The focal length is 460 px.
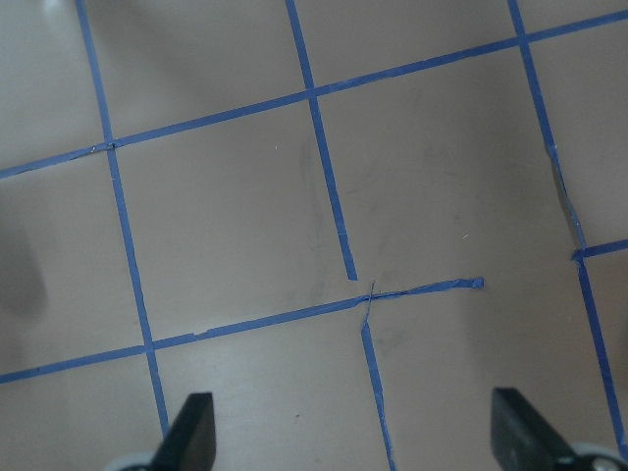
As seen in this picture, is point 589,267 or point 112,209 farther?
point 112,209

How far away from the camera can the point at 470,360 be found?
0.486m

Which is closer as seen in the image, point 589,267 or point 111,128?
point 589,267

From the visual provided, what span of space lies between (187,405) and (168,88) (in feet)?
1.540

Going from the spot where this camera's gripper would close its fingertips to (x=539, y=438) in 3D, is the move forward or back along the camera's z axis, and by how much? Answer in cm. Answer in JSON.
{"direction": "back", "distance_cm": 4.6}

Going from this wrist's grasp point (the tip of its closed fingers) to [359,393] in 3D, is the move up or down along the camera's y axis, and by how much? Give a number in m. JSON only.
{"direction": "down", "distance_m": 0.113}

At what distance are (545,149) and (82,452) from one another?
24.33 inches

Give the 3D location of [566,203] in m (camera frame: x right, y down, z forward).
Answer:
(0.267, -0.036, 0.482)

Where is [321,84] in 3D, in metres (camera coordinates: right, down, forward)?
(0.007, -0.171, 0.512)

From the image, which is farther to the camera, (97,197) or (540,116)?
(97,197)

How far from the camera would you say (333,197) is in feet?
1.661

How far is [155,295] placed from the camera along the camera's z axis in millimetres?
521

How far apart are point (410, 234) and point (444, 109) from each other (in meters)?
0.141

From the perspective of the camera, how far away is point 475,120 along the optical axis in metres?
0.495

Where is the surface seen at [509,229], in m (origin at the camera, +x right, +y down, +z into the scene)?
(0.208, -0.009, 0.487)

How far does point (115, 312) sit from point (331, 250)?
10.20 inches

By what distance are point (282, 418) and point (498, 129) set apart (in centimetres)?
39.5

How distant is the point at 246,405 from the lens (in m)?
0.507

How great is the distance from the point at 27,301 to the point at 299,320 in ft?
1.061

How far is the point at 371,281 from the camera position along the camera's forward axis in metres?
0.499

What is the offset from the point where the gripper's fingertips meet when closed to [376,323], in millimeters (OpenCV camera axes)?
(54, 36, 336)

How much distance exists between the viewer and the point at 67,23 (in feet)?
1.778

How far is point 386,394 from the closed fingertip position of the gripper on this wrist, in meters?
0.357

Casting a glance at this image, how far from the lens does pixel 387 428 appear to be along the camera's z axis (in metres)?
0.492

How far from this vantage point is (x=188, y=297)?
0.517 m
